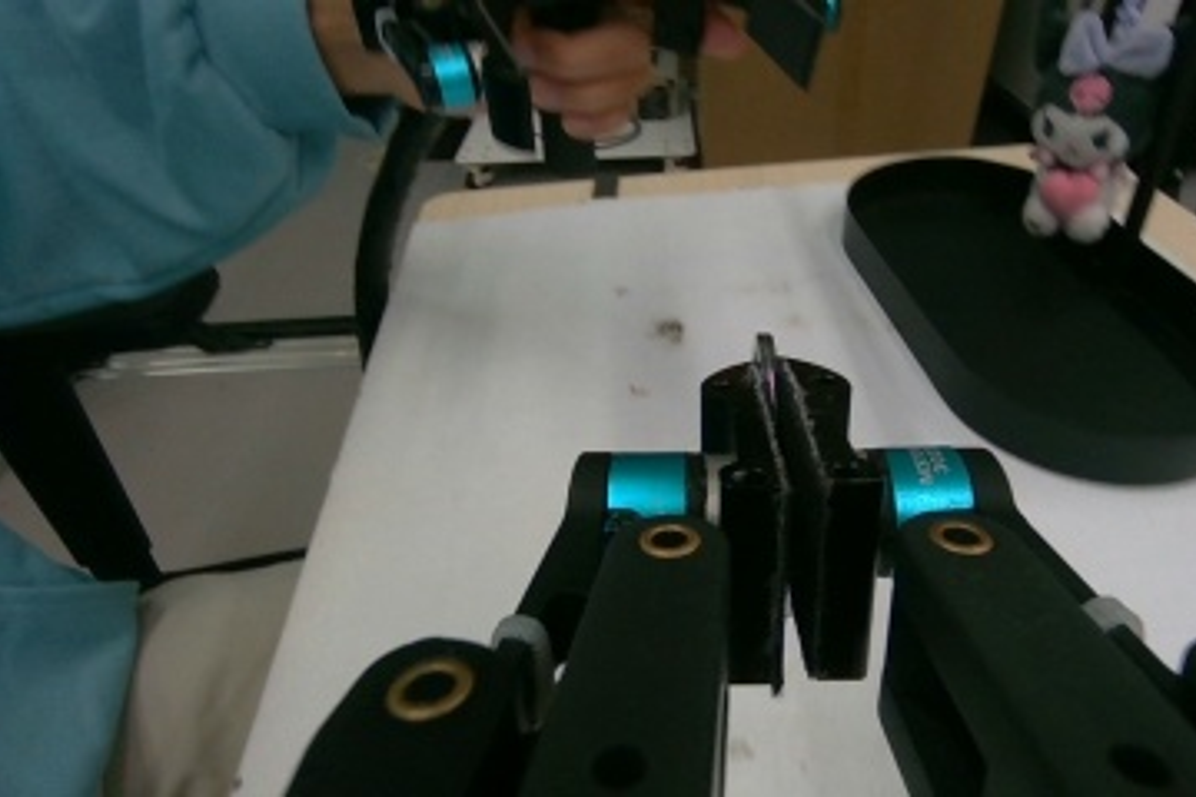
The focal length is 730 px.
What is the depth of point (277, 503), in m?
1.227
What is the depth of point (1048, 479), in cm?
32.3
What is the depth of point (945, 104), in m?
1.903
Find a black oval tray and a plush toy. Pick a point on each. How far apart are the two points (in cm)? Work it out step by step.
Black oval tray: pixel (1088, 356), depth ≈ 38.7 cm
Plush toy: pixel (1091, 117), depth ≈ 37.7 cm
Difference across the image ≈ 12.5 cm
Depth difference = 38.7 − 37.7 = 1.0 cm
Total distance = √(difference across the image² + depth difference²) = √(12.5² + 1.0²) = 12.5 cm
